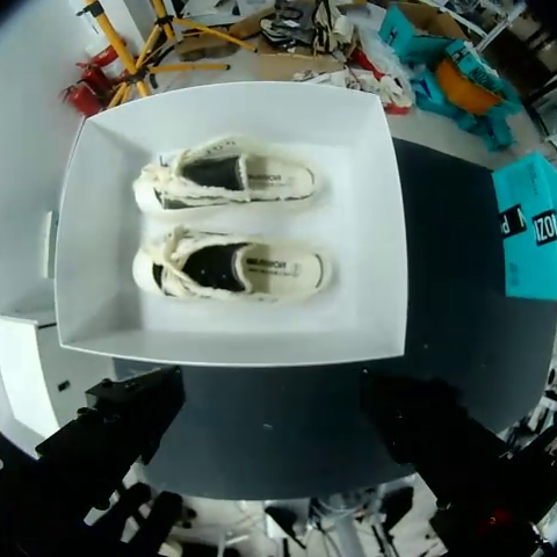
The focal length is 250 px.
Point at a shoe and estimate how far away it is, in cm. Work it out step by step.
Location: (192, 263)
Edges: (227, 299), (235, 236)
Apparent size = sqrt((235 - 227)**2 + (299 - 236)**2) = 64 px
Actual size ~ 7.2 cm
Distance from the camera = focal length * actual size / apparent size = 250 * 7.2 / 64 = 28.1 cm
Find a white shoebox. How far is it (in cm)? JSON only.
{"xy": [352, 322], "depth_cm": 34.6}
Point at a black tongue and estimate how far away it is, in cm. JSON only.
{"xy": [218, 173], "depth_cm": 26.8}
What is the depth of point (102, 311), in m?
0.294
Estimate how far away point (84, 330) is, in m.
0.252
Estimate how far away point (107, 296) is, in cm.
30.7
